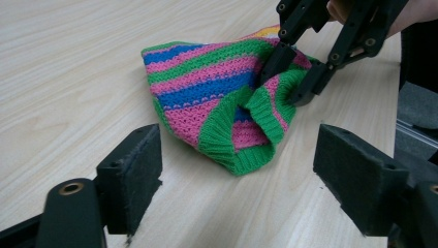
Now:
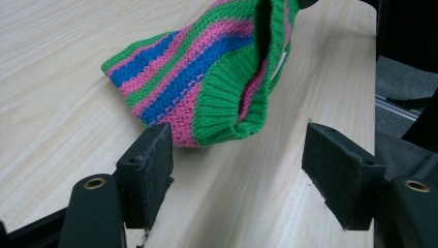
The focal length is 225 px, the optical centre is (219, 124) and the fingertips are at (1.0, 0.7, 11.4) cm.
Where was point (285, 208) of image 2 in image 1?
[297, 209]
